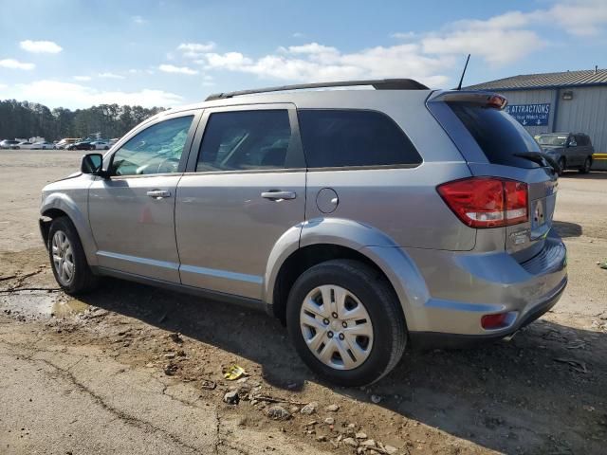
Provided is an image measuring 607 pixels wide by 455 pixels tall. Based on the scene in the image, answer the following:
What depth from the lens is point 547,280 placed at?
2939 millimetres

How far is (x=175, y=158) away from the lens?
13.2ft

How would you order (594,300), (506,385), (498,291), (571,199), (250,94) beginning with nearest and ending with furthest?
(498,291) < (506,385) < (250,94) < (594,300) < (571,199)

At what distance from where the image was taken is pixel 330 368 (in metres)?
3.14

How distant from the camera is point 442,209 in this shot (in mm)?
2668

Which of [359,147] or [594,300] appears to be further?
[594,300]

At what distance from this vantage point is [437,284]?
8.91ft

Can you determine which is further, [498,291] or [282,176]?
[282,176]

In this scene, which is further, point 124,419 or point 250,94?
point 250,94

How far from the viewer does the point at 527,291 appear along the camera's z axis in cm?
276

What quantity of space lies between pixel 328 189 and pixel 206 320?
1.92 m

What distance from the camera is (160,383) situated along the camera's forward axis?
327 cm

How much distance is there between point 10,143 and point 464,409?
285ft

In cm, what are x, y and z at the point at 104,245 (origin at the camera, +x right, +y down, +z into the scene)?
(-180, 17, 450)

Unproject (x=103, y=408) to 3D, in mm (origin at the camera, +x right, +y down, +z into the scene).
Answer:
(-1190, 1077, 2963)

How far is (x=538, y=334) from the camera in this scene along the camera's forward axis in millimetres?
3893

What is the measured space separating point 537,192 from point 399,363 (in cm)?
145

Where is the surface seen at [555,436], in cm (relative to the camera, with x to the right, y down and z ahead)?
(133, 111, 263)

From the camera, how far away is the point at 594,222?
862 cm

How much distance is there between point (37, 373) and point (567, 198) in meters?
12.1

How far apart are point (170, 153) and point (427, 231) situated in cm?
234

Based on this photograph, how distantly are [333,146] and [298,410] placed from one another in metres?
1.63

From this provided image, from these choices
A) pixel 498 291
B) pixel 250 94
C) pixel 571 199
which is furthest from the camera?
pixel 571 199
